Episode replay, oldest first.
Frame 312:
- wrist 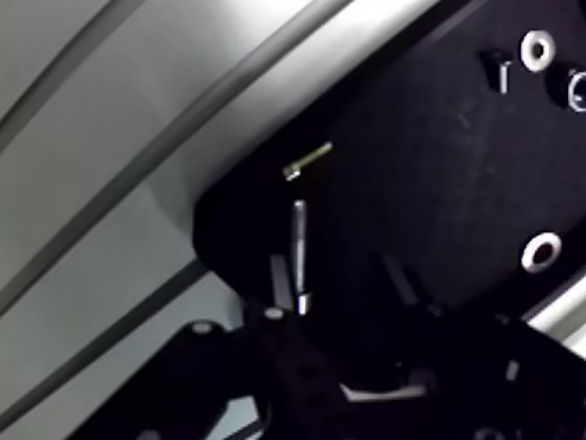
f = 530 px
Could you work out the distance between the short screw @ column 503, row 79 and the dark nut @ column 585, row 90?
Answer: Roughly 43 mm.
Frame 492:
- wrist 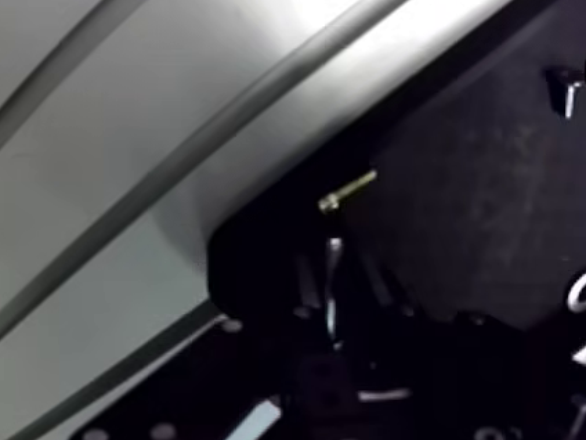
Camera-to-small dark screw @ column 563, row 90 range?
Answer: Maybe 163 mm.
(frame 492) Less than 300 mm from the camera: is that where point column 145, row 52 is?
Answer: Yes.
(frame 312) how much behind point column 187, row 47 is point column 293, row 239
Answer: It's 32 mm farther away.
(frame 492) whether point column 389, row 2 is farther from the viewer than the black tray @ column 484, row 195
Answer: No.
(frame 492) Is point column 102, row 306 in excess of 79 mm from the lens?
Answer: Yes.
